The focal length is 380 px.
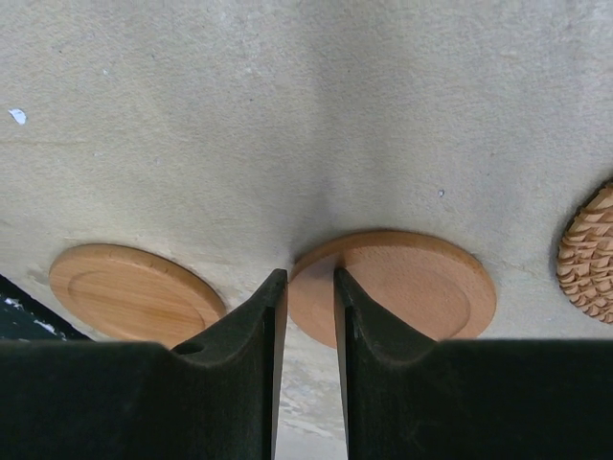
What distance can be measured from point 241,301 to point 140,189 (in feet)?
0.246

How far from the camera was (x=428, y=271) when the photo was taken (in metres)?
0.141

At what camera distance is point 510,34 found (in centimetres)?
8.5

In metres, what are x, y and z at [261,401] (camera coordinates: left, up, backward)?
(0.011, -0.034, -0.078)

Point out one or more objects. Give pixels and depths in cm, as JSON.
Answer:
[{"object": "desk", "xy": [288, 115], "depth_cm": 10.8}, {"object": "orange coaster", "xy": [407, 288], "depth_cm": 15.1}]

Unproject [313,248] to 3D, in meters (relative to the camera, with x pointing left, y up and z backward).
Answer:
(0.000, -0.005, -0.149)

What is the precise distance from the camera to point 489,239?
132 millimetres

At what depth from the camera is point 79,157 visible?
5.13 inches

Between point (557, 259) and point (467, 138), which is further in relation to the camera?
point (557, 259)

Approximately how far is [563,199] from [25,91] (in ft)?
0.555

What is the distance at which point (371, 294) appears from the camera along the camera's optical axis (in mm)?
158

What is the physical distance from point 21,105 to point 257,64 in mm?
80

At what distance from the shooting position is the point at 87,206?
0.149 metres

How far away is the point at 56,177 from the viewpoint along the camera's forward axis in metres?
0.139

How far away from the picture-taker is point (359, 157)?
115mm

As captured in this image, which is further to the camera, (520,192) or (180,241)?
(180,241)

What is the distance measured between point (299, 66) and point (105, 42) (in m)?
0.052

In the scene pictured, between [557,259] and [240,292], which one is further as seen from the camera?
[240,292]
